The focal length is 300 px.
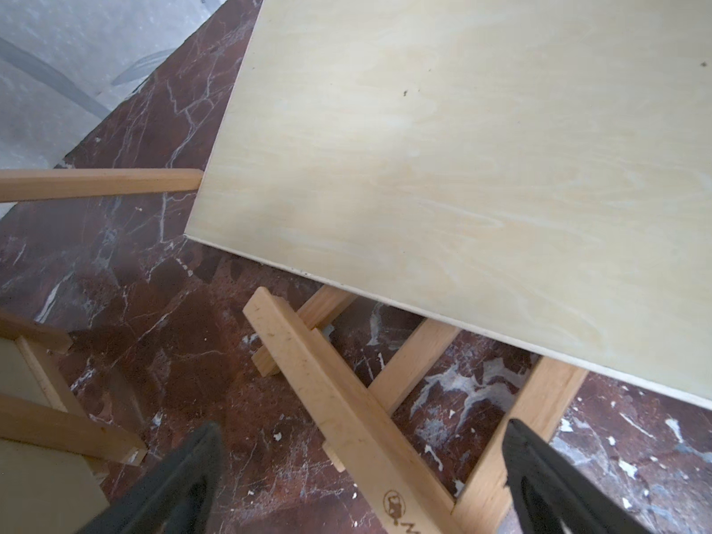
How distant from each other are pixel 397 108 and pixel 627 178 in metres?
0.13

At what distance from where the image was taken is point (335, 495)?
0.646 ft

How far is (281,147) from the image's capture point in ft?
0.81

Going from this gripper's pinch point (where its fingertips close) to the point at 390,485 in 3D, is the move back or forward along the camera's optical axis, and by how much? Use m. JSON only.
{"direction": "forward", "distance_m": 0.040}

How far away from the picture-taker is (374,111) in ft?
0.69

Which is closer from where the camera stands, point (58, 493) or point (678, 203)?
point (678, 203)

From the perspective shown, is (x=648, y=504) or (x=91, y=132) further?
(x=91, y=132)

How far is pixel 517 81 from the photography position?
0.17 metres

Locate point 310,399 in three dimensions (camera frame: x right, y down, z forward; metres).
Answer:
(-0.024, 0.066, 0.161)

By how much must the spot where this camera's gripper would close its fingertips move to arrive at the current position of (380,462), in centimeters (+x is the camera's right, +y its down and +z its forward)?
(0.9, 3.5, 4.4)

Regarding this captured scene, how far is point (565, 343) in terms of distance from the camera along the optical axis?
0.14 metres

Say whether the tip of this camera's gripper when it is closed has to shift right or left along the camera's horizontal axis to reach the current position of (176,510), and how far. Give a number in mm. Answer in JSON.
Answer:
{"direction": "left", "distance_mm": 47}

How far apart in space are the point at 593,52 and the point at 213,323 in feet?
1.01

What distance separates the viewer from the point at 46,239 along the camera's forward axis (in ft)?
1.25

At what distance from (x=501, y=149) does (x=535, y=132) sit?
1.8cm

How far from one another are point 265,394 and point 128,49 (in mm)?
421

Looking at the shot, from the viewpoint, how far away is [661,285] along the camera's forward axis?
0.408 ft

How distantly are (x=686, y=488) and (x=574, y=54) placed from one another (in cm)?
20.9

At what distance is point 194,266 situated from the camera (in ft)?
0.92

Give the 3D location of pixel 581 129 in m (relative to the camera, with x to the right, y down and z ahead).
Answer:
(0.115, -0.065, 0.149)

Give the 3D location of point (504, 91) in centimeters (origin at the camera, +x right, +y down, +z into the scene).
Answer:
(8.6, -9.4, 17.0)

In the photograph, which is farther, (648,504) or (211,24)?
(211,24)

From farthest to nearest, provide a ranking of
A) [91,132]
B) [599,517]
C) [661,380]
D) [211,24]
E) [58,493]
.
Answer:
[91,132] > [211,24] > [58,493] > [661,380] > [599,517]

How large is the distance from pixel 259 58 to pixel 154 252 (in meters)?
0.20

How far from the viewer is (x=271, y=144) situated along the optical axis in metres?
0.25

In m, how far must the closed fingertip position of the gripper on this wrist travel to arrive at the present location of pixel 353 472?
0.06

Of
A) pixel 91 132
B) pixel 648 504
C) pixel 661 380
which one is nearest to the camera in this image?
pixel 661 380
